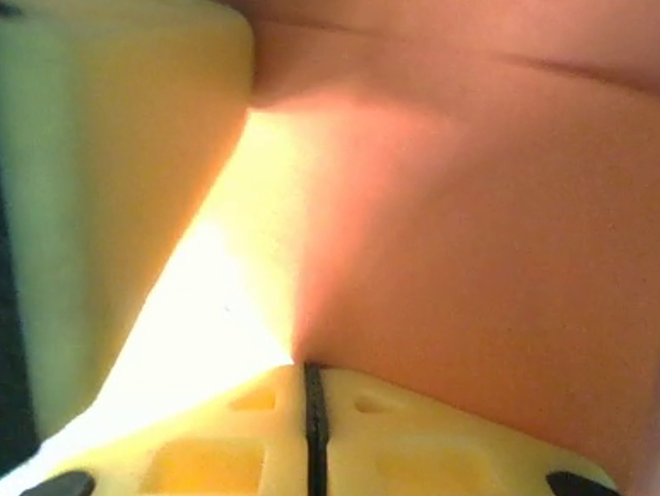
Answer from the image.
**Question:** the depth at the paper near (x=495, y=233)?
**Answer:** 6.8 cm

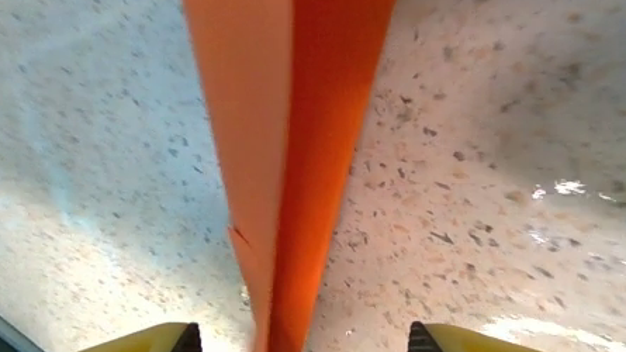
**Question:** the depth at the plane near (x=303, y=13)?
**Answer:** 11.3 cm

